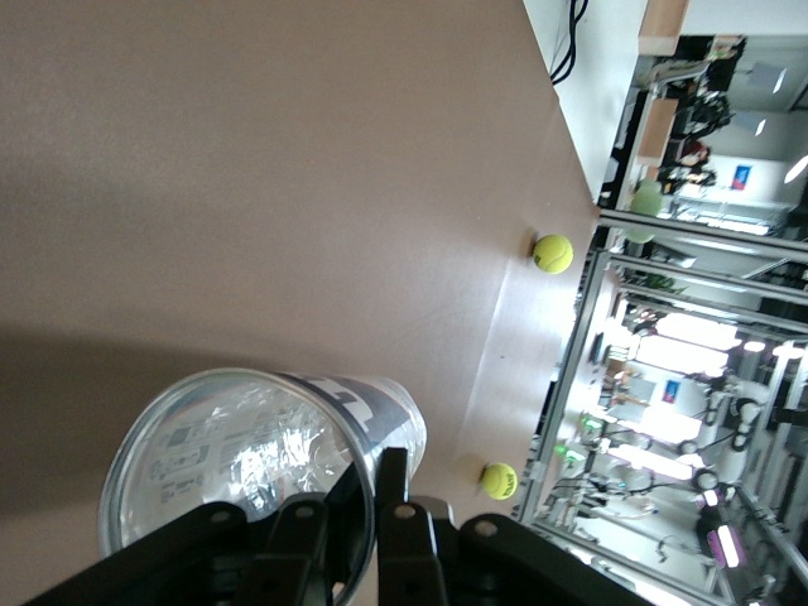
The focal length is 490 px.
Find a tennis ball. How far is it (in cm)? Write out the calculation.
Location: (553, 249)
Edge pixels: (533, 254), (572, 254)
Apparent span = 572 - 533 = 39 px
Physical span: about 6.6 cm
Distance = focal length * physical span / apparent span = 490 * 6.6 / 39 = 82.9 cm
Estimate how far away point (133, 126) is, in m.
0.198
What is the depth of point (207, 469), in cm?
20.4
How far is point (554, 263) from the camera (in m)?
0.850
